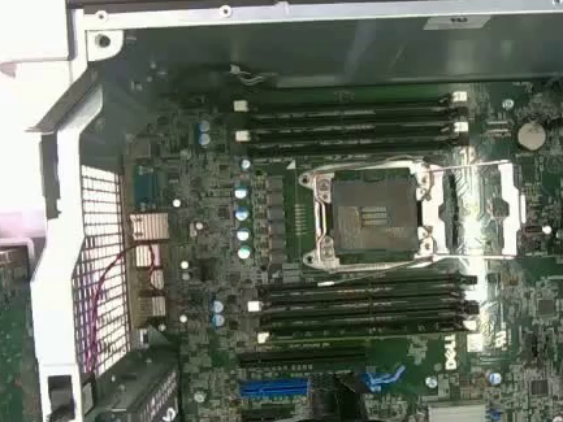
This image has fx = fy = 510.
Judging from the image, how far is the surface at (250,361) from the processor socket at (372,217) (millimeters)? No need to be exact. Answer in JSON.
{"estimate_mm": 131}
How far back from the lens is the gpu at (8,383) (millimeters)? No need to be exact. Answer in JSON.
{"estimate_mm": 313}
Guess how far the motherboard at (196,343) is from the lens. Measure in millimeters. No need to be exact. Answer in JSON.
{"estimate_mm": 359}
Is the distance from the camera to the surface at (263,8) smaller than the distance from the camera to the processor socket at (372,217)? Answer in JSON.
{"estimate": true}
depth of the surface at (408,344)
Measure in millimeters. No need to be exact. Answer in JSON.
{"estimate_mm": 355}
What depth would a depth sensor at the camera report for the surface at (416,286) (millimeters)? No need to be exact. Answer in JSON.
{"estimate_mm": 353}
Is the surface at (109,382) at a shallower depth than the surface at (464,383)? Answer in JSON.
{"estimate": true}
